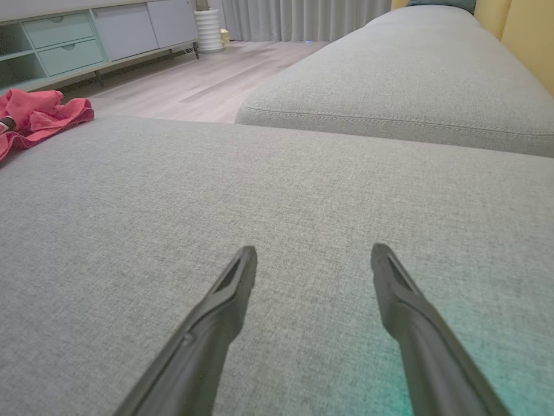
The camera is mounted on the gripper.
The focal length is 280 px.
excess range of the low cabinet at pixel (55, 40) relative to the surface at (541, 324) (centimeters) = 178.9
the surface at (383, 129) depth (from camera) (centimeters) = 42.2
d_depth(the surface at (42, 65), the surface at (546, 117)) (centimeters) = 148.5
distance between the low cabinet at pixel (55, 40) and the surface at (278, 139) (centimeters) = 229.6
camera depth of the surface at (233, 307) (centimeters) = 8.1
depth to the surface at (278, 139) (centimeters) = 27.3
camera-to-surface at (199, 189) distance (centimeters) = 20.4
